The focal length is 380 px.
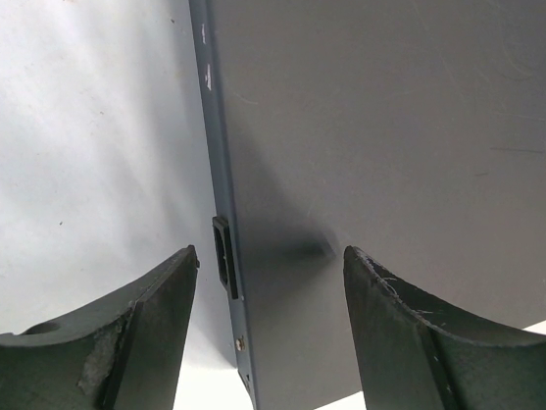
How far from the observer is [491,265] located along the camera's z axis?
0.193 meters

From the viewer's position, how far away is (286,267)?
150 mm

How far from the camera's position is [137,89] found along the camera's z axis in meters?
0.160

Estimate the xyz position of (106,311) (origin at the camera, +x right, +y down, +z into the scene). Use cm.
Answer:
(-3.8, 2.4, 8.6)

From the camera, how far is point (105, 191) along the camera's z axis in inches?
6.36

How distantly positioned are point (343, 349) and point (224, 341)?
0.201 ft

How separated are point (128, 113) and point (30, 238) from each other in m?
0.065

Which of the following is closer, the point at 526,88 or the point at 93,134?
the point at 93,134

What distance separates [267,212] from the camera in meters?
0.143

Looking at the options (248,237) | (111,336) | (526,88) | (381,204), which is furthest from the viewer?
(526,88)

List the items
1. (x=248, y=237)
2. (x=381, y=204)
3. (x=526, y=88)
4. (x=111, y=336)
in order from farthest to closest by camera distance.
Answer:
(x=526, y=88), (x=381, y=204), (x=248, y=237), (x=111, y=336)

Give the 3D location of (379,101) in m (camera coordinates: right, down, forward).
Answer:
(0.043, -0.042, 0.155)

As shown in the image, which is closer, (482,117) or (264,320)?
(264,320)

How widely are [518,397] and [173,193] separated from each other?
0.483 feet

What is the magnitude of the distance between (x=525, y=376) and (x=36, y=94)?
17.2 cm

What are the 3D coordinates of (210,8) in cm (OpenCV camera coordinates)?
(-2.1, -6.5, 12.6)

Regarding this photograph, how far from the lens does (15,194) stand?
0.150m

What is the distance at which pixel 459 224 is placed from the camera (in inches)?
7.12

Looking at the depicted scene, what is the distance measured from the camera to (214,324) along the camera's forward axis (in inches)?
7.42

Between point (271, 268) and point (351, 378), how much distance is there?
0.067 metres

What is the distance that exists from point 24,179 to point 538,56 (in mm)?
238

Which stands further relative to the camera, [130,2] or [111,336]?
[130,2]

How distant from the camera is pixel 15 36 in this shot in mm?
143
